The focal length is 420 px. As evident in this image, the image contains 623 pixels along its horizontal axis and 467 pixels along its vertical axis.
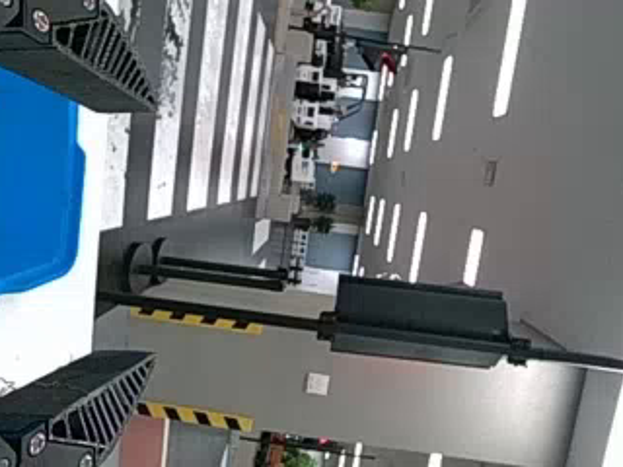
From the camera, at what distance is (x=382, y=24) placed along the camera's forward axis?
959.8 cm

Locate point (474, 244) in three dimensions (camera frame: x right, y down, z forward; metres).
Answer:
(1.663, 0.110, 4.312)

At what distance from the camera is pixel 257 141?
5.850 meters

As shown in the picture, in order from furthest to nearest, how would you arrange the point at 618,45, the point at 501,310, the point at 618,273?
the point at 618,45 → the point at 618,273 → the point at 501,310

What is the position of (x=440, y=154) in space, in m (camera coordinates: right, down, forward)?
(1.844, -1.126, 6.005)

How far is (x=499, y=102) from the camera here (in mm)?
4207

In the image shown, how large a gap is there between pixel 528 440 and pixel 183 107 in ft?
9.885

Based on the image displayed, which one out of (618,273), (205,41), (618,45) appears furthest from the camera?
(205,41)

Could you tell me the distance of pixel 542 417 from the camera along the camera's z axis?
243.9 centimetres

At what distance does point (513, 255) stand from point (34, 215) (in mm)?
3690

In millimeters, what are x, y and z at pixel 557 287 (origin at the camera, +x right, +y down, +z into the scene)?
(1664, 363, 2837)

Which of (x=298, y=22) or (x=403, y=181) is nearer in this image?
(x=298, y=22)

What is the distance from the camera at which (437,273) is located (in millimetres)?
5359

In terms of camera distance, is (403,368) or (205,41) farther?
(205,41)

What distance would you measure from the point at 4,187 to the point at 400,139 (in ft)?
28.972

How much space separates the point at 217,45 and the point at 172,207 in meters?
1.406

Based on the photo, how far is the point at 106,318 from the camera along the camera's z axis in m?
2.168

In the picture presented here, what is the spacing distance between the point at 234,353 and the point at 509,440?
168.6 cm

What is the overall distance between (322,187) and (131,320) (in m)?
8.070

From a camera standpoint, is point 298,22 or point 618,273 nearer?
point 618,273

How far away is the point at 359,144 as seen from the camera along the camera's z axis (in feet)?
33.237

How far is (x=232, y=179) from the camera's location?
15.172ft

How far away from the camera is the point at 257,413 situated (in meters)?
2.490
